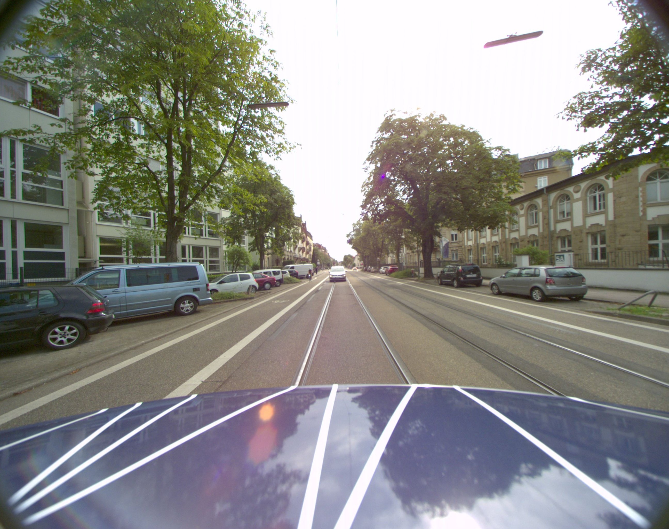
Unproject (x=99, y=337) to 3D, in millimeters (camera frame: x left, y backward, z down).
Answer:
(5737, -5707, 1701)

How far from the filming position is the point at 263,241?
24.9m

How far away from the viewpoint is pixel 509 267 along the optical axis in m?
20.5

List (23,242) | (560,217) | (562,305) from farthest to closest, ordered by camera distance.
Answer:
(560,217) > (23,242) > (562,305)

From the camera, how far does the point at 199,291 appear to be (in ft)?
29.1

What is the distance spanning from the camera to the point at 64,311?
5189mm

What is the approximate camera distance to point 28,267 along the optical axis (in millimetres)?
11128

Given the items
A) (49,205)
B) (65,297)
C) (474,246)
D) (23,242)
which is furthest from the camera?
(474,246)

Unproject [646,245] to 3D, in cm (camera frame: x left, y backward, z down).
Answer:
(-2313, -1747, -161)

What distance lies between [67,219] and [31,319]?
1111cm

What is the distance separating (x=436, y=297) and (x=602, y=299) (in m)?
6.04

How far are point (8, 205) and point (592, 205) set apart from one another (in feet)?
129

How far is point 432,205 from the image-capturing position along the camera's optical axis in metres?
24.5

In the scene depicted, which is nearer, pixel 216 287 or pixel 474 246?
pixel 216 287

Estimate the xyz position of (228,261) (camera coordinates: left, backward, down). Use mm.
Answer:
(14392, -31544, -827)

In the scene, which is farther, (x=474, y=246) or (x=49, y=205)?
(x=474, y=246)

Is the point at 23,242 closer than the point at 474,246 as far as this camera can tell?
Yes

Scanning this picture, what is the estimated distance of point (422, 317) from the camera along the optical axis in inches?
293

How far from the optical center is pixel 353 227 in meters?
70.1

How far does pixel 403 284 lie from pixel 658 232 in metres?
16.1

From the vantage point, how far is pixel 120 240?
17.2 m

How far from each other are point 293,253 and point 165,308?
5760 cm

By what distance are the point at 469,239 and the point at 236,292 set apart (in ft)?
107
